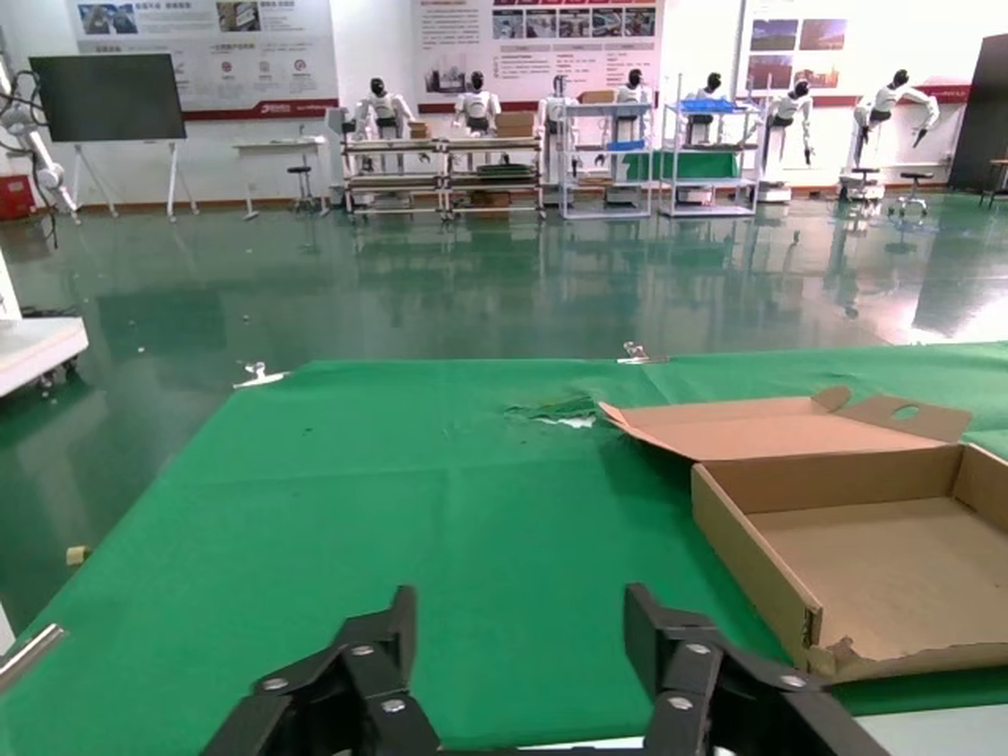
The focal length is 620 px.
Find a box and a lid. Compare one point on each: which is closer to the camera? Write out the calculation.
Box: at (856, 523), depth: about 51.8 cm
Lid: at (821, 424), depth: about 65.7 cm
Compare the depths: 51.8 < 65.7
Closer to the camera: box
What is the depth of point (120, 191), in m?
5.432
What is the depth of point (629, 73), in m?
5.432
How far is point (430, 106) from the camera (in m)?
5.506
